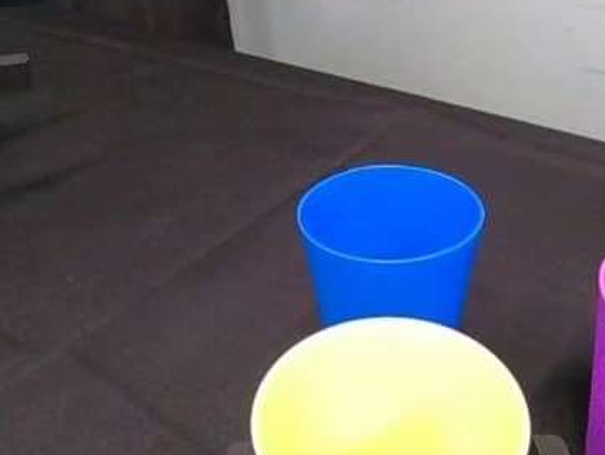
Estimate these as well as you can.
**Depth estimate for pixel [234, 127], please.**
about 19.3 inches

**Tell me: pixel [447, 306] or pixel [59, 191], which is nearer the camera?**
pixel [447, 306]

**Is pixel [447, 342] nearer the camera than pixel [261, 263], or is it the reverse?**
pixel [447, 342]

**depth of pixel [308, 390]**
about 6.8 inches

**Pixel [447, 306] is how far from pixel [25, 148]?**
about 14.4 inches

